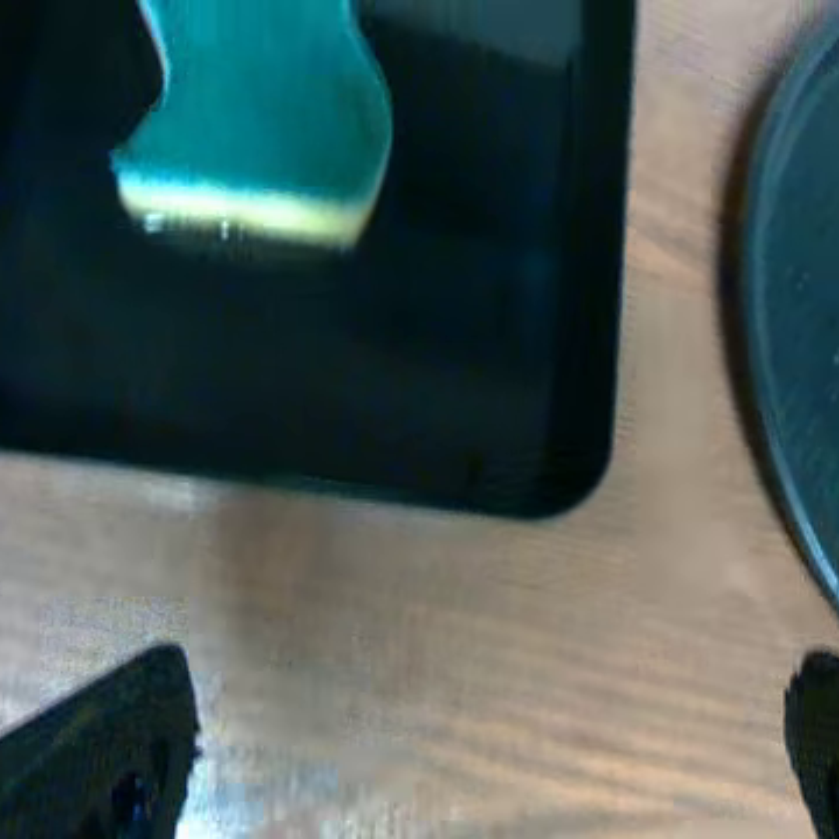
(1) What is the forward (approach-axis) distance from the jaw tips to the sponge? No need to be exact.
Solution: 6 in
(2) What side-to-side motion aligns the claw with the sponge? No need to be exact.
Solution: left 3 in
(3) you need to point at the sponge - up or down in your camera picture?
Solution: up
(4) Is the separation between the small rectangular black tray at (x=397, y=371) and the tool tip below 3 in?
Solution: no
